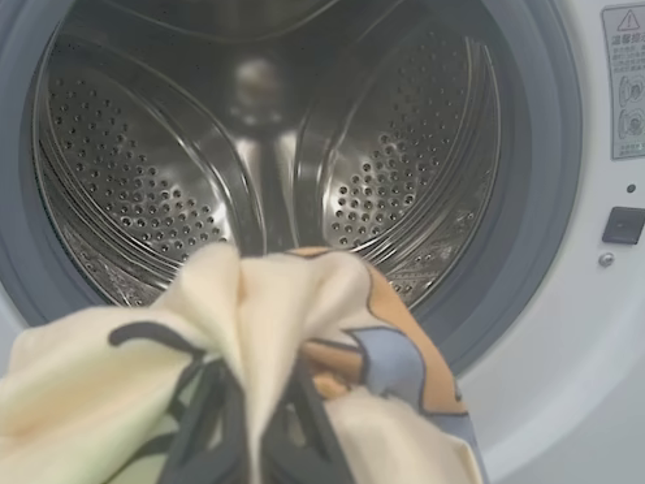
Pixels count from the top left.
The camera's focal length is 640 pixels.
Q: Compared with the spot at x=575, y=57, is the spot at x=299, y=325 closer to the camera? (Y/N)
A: Y.
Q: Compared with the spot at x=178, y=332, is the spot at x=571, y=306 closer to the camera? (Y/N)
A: N.
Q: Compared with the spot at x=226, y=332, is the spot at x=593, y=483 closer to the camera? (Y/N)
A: N.
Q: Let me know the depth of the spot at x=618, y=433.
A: 17 in.
